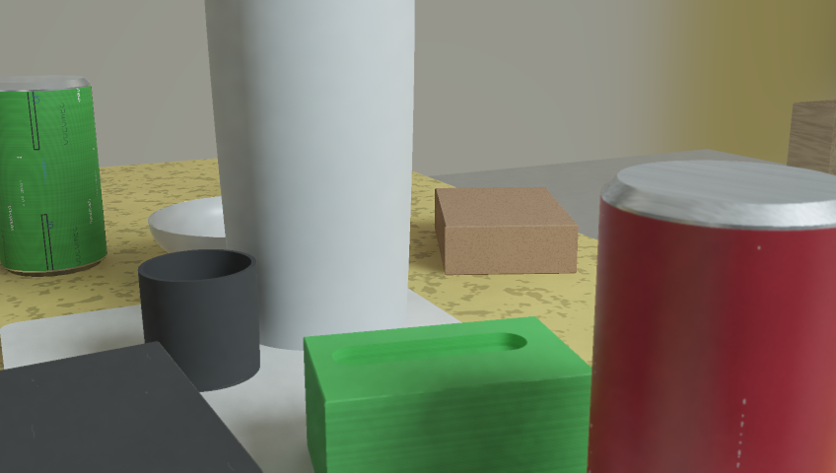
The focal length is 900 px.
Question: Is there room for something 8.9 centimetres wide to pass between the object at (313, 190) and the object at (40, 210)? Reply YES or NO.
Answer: YES

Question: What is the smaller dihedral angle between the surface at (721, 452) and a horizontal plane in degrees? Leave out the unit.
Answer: 90

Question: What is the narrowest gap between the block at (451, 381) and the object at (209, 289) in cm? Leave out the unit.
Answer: 6.7

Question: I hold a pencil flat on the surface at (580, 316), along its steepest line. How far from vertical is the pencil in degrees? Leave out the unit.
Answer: 90

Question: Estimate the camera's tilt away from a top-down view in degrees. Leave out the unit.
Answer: 75

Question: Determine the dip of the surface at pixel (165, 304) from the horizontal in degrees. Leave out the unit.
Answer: 90

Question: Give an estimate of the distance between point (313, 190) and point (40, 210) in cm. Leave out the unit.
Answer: 23.0

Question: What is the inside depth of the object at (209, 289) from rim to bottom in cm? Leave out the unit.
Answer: 4.6

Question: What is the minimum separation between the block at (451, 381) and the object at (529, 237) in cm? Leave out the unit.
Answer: 20.5

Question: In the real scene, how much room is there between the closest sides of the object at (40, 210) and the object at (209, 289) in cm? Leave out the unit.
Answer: 17.2

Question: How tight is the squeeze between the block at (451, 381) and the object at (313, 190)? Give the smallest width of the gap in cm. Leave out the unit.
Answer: 9.2

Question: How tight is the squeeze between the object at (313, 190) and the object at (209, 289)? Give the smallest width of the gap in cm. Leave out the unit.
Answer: 0.9

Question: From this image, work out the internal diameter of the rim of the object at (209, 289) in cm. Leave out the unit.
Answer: 4.8

